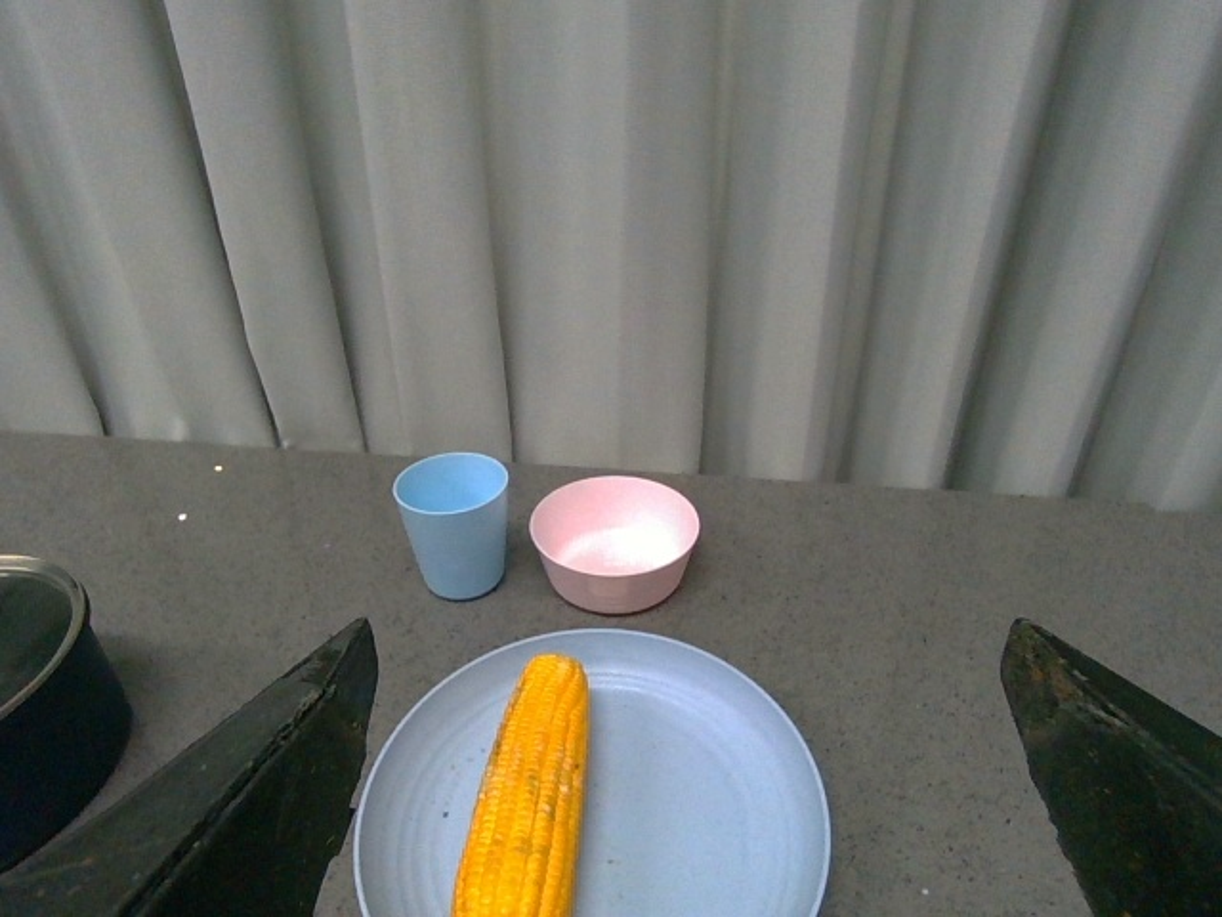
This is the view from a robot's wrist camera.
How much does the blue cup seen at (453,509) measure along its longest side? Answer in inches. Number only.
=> 4.0
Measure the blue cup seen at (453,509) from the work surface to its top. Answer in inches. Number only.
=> 3.3
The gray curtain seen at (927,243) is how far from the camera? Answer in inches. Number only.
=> 22.9
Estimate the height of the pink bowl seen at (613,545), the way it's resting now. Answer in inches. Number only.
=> 1.7
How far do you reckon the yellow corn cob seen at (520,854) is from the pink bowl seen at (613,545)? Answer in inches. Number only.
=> 11.3
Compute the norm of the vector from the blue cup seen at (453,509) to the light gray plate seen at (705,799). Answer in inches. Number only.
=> 10.6
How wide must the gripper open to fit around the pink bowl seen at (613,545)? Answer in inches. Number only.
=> 4.5
